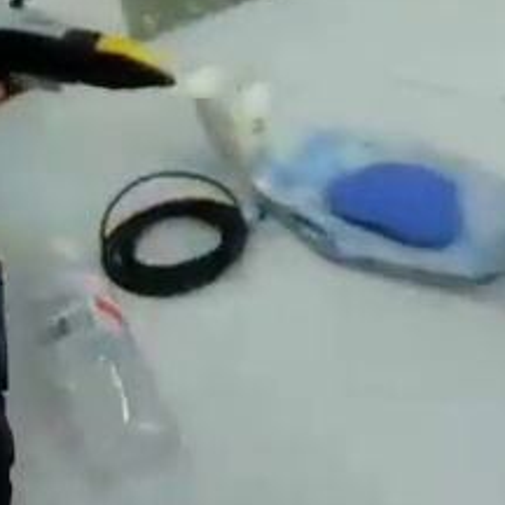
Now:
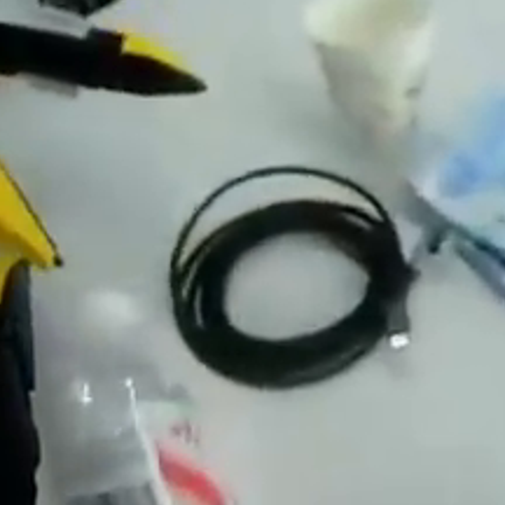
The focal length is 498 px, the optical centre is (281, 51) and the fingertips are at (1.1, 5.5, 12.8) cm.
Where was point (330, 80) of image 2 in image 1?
[204, 124]
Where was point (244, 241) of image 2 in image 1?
[145, 220]
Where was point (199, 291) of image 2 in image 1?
[118, 251]
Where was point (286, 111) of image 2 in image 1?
[173, 141]
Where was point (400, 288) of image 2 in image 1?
[241, 235]
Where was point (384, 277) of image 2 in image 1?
[231, 230]
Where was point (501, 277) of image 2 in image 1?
[309, 233]
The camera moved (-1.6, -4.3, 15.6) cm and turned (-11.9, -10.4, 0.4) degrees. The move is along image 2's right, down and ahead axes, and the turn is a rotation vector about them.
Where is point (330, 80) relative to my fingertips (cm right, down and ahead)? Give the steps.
In image 1: (204, 124)
Lens distortion: small
With the camera's turn undone = (204, 124) rotated by (11.9, 10.4, -0.4) degrees = (296, 20)
Disparity in y = 20 - 80 = -60 px
Pixels from centre = 20 - 51 = -31 px
Depth = (focal length * move down - pixels from centre * move ahead) / disparity = (498 * (-4.3) - (-31) * 15.6) / (-60) = (-2141.4 - (-483.6)) / (-60) = -1657.8 / (-60) = 27.6 cm
Right of the camera = (x - centre x) * depth / focal length = (330 - 281) * 27.6 / 498 = 2.7 cm
Down from the camera = (y - centre y) * depth / focal length = (80 - 51) * 27.6 / 498 = 1.6 cm
Offset = (right, down, depth) - fingertips = (2.7, 1.6, 27.6) - (1.1, 5.5, 12.8) = (1.6, -3.9, 14.8) cm
Is that point where the fingertips would close? no
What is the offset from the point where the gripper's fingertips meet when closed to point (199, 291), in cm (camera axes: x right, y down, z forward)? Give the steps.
In image 1: (118, 251)
Lens distortion: large, but it has little effect on this depth
With the camera's turn undone = (118, 251) rotated by (11.9, 10.4, -0.4) degrees = (221, 134)
Disparity in y = 134 - 291 = -157 px
Pixels from centre = 134 - 51 = 83 px
Depth = (focal length * move down - pixels from centre * move ahead) / disparity = (498 * (-4.3) - 83 * 15.6) / (-157) = (-2141.4 - 1294.8) / (-157) = -3436.2 / (-157) = 21.9 cm
Right of the camera ≈ -3.9 cm
Down from the camera ≈ 11.7 cm
Offset = (right, down, depth) - fingertips = (-3.9, 11.7, 21.9) - (1.1, 5.5, 12.8) = (-5.0, 6.2, 9.1) cm
Is that point where the fingertips would close? no
